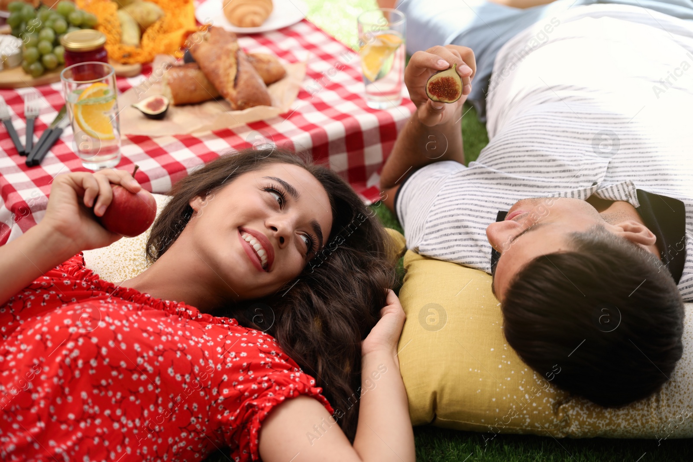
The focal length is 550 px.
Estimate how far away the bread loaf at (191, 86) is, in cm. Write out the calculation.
Edges: (172, 103), (218, 92)
True span ≈ 20.2 cm
Span in pixels = √((218 - 172)² + (103 - 92)²) = 47 px
Depth = focal length × true span / span in pixels = 550 × 20.2 / 47 = 236.4 cm
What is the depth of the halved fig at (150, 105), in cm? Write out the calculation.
Edges: (131, 105), (168, 105)
True span ≈ 15.3 cm
Span in pixels = 168 - 131 = 37 px
Depth = focal length × true span / span in pixels = 550 × 15.3 / 37 = 227.4 cm
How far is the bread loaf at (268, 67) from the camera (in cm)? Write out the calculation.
Edges: (252, 53), (273, 82)
True span ≈ 16.7 cm
Span in pixels = √((273 - 252)² + (82 - 53)²) = 36 px
Depth = focal length × true span / span in pixels = 550 × 16.7 / 36 = 255.1 cm
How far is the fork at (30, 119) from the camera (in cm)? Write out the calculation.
Edges: (30, 90), (30, 152)
True span ≈ 25.1 cm
Span in pixels = 152 - 90 = 62 px
Depth = focal length × true span / span in pixels = 550 × 25.1 / 62 = 222.7 cm
